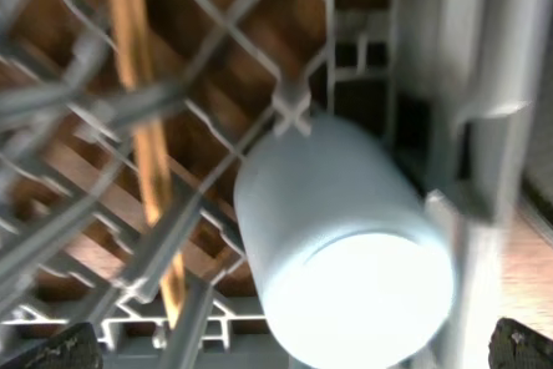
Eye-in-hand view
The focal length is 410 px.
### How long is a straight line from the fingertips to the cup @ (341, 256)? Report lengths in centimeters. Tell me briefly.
The Euclidean distance from the gripper fingertips to the cup @ (341, 256) is 2.6 centimeters.

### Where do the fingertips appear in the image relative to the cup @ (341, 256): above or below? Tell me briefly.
In the image, the fingertips are below the cup @ (341, 256).

